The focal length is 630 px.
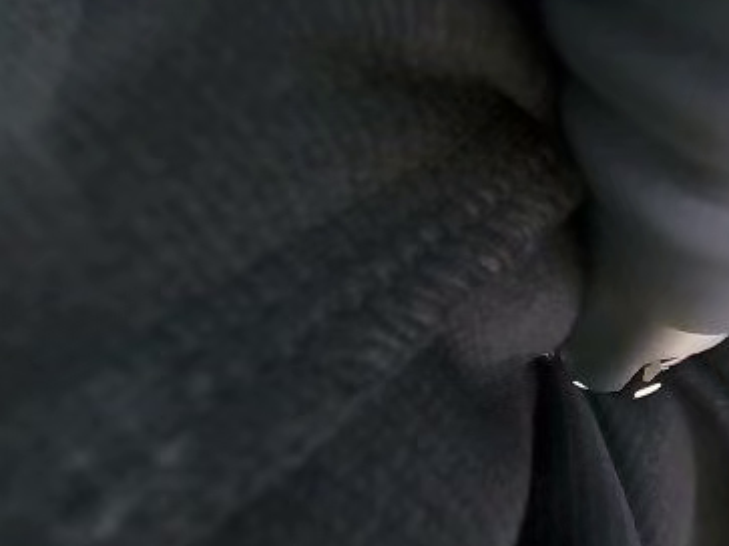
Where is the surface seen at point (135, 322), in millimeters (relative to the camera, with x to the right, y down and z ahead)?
(-16, 4, 48)

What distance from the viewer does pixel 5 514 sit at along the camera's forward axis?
1.59 inches

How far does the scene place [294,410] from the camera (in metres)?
0.046

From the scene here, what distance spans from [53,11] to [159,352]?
3.1cm

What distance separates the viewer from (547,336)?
0.067 metres

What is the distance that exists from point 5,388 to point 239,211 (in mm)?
20

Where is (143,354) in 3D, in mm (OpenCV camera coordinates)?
(-15, 6, 46)

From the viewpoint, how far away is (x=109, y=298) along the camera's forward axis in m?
0.049

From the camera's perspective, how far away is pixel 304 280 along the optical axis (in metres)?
0.050

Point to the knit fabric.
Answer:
(179, 336)

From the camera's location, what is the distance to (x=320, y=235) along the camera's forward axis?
54mm

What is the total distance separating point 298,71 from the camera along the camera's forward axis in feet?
0.182

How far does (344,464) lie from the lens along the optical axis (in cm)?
4.9

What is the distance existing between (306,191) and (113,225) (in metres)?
0.015

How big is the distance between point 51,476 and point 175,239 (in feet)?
0.060
